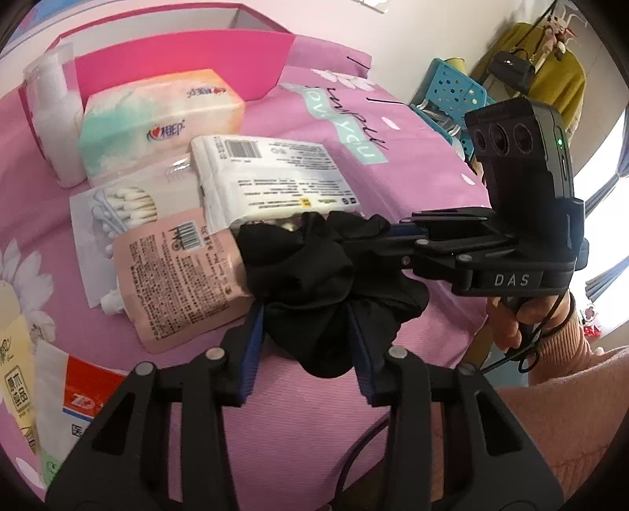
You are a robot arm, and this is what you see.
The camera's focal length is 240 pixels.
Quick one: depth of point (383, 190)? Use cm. about 20.4 cm
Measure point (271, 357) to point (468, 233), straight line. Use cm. about 13.3 cm
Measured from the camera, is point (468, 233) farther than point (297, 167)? no
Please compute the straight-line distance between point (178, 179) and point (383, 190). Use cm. about 16.6 cm
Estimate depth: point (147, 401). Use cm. about 4.8 cm
